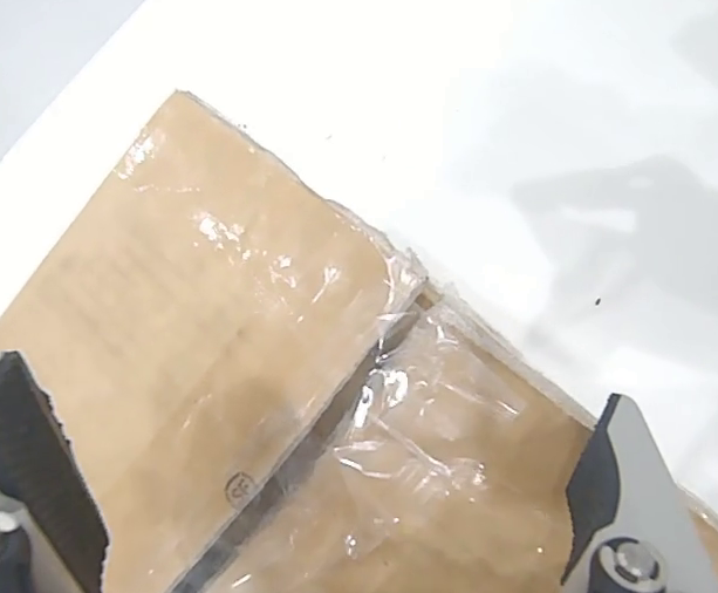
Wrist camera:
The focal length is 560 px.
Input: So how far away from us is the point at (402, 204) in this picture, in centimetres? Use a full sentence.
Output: As far as I can tell, the point at (402, 204) is 34.9 cm from the camera.
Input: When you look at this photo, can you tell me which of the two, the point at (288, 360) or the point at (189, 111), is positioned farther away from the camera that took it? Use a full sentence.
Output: Of the point at (288, 360) and the point at (189, 111), the one sitting further away is the point at (189, 111).
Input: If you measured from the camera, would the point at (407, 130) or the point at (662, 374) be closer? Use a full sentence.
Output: Between the point at (662, 374) and the point at (407, 130), the nearer to the camera turns out to be the point at (662, 374).
